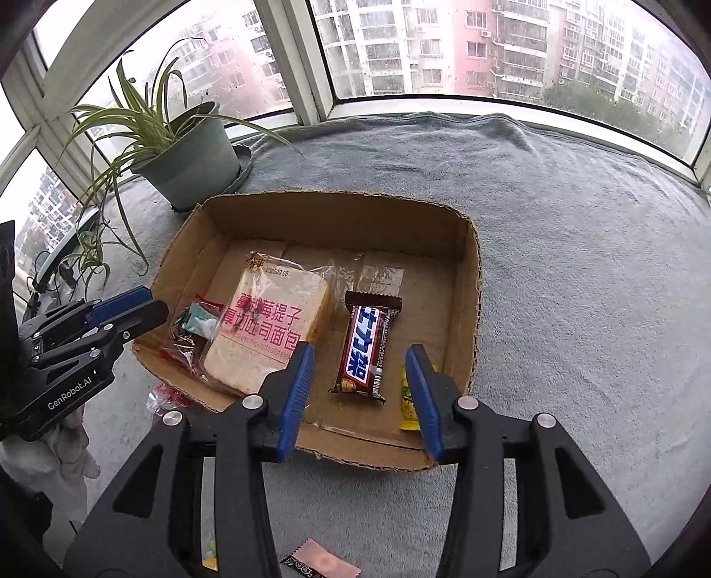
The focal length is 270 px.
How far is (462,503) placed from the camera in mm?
43

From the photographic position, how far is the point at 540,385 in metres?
0.163

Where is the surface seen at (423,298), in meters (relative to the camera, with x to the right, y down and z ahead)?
(0.053, 0.014, 0.212)

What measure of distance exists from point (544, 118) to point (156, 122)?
1.837ft

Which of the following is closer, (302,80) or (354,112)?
(302,80)

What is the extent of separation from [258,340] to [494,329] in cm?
17.8

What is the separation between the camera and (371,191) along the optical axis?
290mm

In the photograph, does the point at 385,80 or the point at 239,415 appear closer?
the point at 239,415

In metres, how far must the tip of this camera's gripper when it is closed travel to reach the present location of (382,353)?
0.052

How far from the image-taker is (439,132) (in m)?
0.326

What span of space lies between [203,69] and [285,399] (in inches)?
21.22

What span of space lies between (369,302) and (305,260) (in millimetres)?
85

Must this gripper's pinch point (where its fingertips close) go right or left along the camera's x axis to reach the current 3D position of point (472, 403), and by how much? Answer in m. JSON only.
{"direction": "right", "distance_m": 0.035}

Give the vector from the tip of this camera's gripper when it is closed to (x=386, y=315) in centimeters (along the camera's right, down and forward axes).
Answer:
(2.0, -1.3, 6.0)

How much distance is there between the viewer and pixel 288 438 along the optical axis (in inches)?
2.75

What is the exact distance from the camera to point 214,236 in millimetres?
268

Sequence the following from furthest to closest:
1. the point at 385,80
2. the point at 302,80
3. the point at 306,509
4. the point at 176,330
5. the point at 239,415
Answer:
the point at 385,80 → the point at 302,80 → the point at 176,330 → the point at 306,509 → the point at 239,415

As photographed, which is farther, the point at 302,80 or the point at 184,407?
the point at 302,80

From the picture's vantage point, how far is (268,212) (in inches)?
9.38

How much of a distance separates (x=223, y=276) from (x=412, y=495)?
264mm

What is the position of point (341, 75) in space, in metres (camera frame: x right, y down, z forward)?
(-0.023, -0.322, 0.340)

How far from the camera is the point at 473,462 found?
0.171 ft

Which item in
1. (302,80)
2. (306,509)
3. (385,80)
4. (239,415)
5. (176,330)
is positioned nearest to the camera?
(239,415)

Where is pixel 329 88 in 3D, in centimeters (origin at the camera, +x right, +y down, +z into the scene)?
(-4.2, -30.3, 35.1)

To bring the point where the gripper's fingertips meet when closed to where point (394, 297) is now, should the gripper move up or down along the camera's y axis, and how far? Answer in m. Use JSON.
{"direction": "up", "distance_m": 0.025}

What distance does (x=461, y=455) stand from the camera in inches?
2.46

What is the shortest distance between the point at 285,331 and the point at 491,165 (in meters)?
0.292
